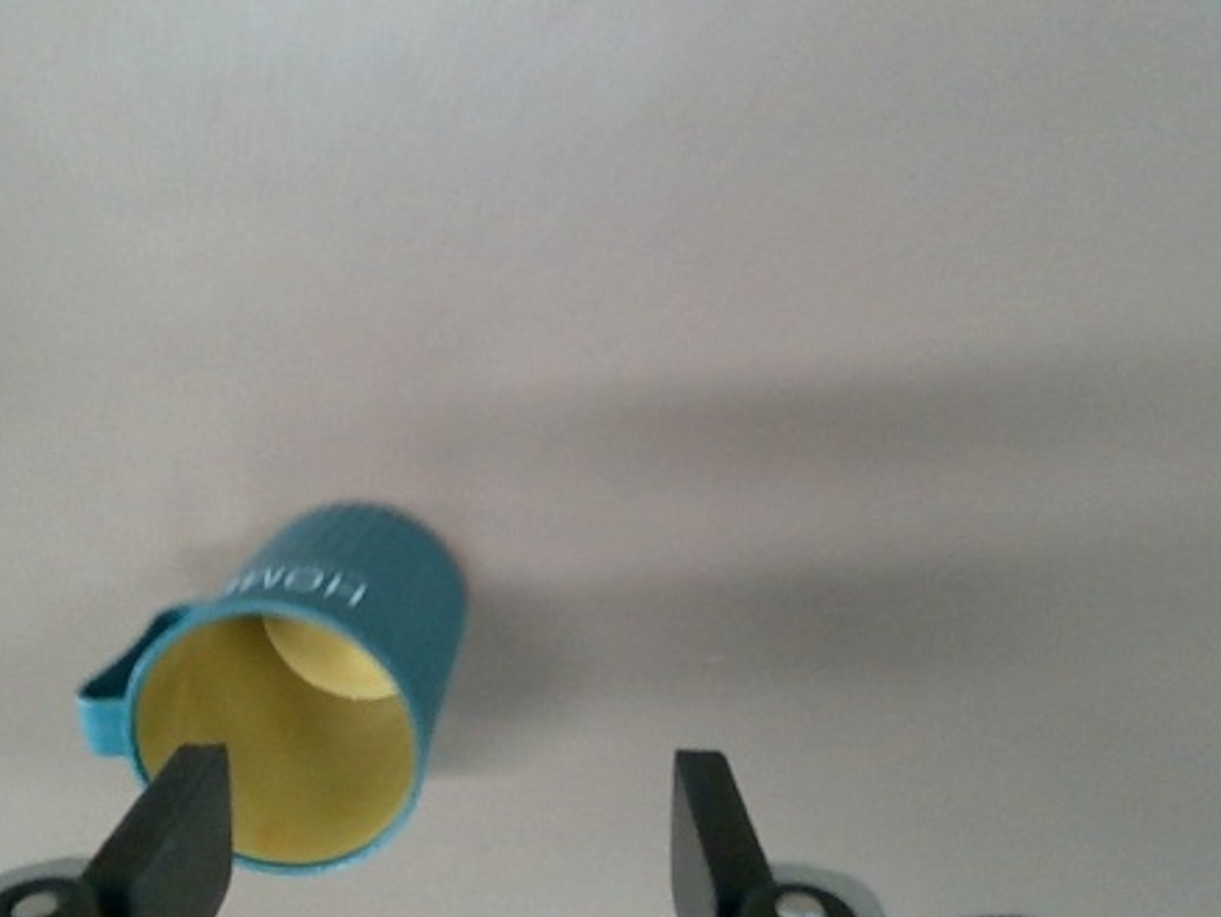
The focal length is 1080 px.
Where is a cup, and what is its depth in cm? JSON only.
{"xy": [310, 667], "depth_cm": 35.6}
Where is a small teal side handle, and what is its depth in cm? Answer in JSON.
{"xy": [93, 706], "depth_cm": 32.4}
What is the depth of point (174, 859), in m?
0.13
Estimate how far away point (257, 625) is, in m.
0.35
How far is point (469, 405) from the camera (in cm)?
35.2
